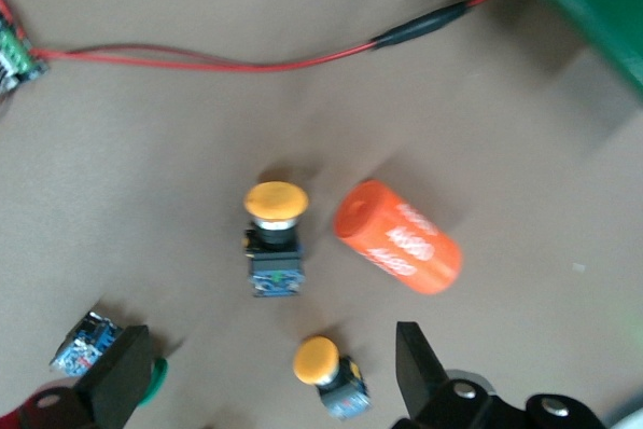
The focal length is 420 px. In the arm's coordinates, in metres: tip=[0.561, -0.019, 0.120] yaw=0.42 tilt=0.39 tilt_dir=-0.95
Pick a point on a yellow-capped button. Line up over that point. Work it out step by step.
Yellow-capped button: pixel (273, 199)
Where the gripper would land: (269, 195)
Error right in the image ≈ 0.002 m
Error up in the image ≈ -0.002 m
Image right, in the arm's axes = (cos(yaw), sin(yaw)) = (cos(0.42), sin(0.42)) = (0.913, 0.408)
Image up, in the arm's axes = (-sin(yaw), cos(yaw)) = (-0.408, 0.913)
Move = error right · image right + error up · image up = 0.002 · (0.913, 0.408) + (-0.002) · (-0.408, 0.913) = (0.003, -0.001) m
New position = tip + move = (0.561, -0.019) + (0.003, -0.001) = (0.564, -0.020) m
Length of the move = √(0.003² + (-0.001)²) = 0.003 m
Lined up before moving (within 0.02 m)? 0.003 < 0.02, so yes
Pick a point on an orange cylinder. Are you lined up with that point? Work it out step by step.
Orange cylinder: pixel (376, 221)
Where the gripper would land: (269, 195)
Error right in the image ≈ 0.064 m
Error up in the image ≈ -0.011 m
Image right, in the arm's axes = (cos(yaw), sin(yaw)) = (cos(0.42), sin(0.42)) = (0.913, 0.408)
Image up, in the arm's axes = (-sin(yaw), cos(yaw)) = (-0.408, 0.913)
Move = error right · image right + error up · image up = 0.064 · (0.913, 0.408) + (-0.011) · (-0.408, 0.913) = (0.063, 0.016) m
New position = tip + move = (0.561, -0.019) + (0.063, 0.016) = (0.624, -0.003) m
Length of the move = √(0.063² + 0.016²) = 0.065 m
Lined up (within 0.02 m)? 0.065 ≥ 0.02, so no
